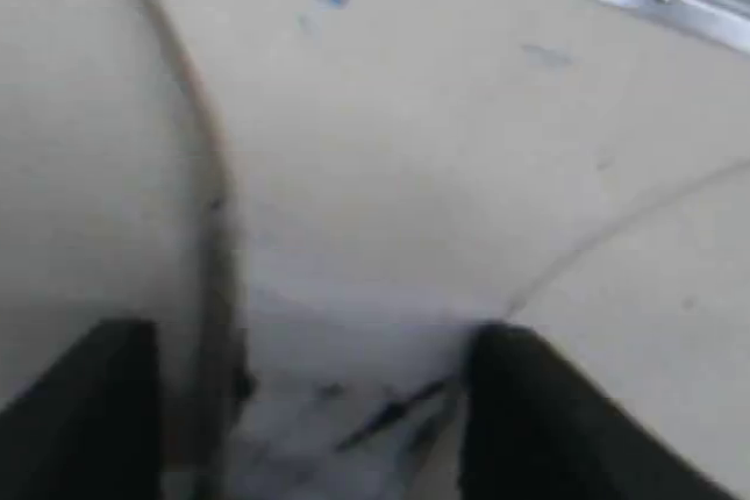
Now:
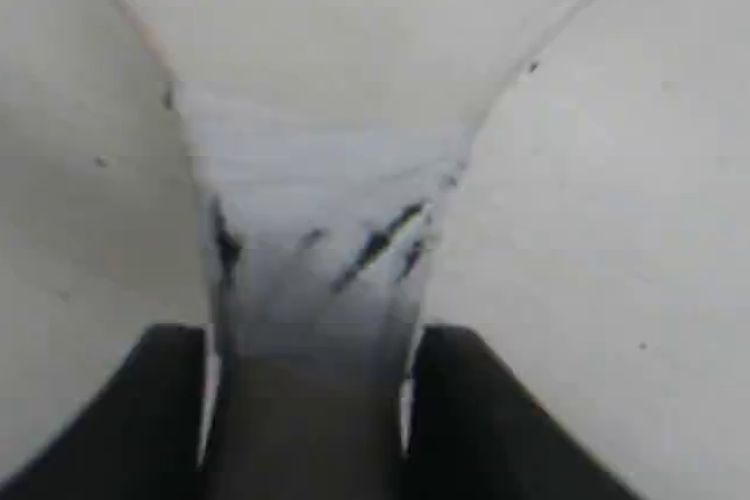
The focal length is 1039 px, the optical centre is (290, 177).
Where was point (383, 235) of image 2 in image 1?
moved
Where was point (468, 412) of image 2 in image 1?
on the gripper
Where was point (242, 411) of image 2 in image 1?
moved
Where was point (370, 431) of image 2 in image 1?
moved
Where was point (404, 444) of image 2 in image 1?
on the gripper
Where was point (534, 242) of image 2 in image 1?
hidden
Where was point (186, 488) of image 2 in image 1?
on the gripper
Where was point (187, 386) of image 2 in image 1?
on the gripper
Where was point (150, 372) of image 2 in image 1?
on the gripper
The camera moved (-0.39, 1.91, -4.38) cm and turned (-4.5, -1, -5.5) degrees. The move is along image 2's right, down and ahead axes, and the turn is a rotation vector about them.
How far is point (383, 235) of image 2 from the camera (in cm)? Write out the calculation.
Same point in image 1: it moved, so can't triangulate
Estimated depth: about 10.6 cm
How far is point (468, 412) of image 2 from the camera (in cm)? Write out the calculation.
Same point in image 1: it moves with the camera, so can't triangulate
Estimated depth: about 9.4 cm
